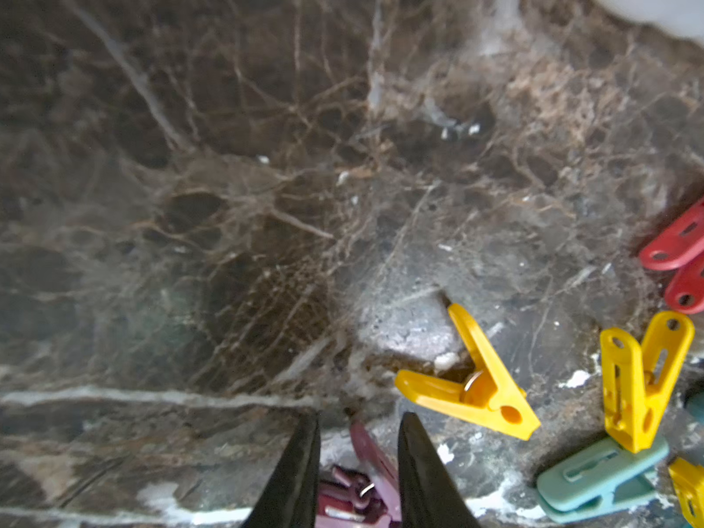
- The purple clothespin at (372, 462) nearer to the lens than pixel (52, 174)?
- no
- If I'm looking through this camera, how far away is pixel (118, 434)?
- approximately 84 millimeters
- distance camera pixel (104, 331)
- approximately 76 millimeters
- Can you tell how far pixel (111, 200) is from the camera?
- approximately 69 millimeters
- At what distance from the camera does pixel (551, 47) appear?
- approximately 82 millimeters
